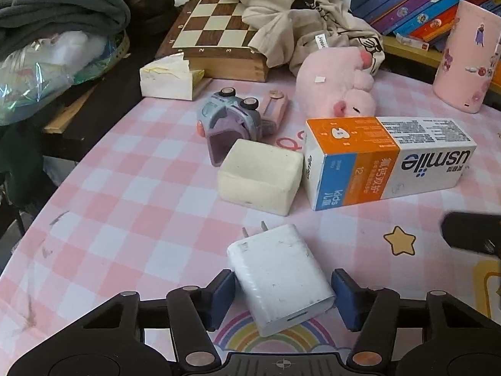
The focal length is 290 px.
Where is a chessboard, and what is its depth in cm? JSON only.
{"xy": [210, 33], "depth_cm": 30.8}
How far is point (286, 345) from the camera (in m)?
0.144
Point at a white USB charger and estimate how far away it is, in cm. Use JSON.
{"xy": [287, 290], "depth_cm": 13.9}
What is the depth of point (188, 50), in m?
0.301
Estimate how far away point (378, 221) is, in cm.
20.6
